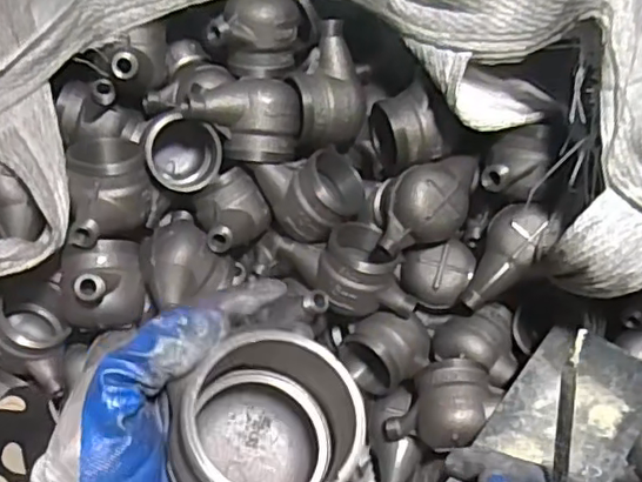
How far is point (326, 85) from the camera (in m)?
0.72
